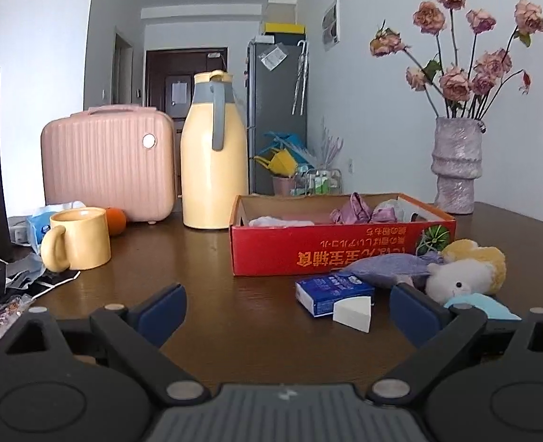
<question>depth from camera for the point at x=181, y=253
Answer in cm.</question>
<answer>56.2 cm.</answer>
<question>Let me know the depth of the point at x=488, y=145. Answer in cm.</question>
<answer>91.8 cm.</answer>
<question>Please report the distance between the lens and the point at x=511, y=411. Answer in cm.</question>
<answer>4.4 cm.</answer>
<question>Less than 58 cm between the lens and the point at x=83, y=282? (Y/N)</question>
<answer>Y.</answer>
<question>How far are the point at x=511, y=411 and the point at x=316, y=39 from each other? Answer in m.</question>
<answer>3.191 m.</answer>
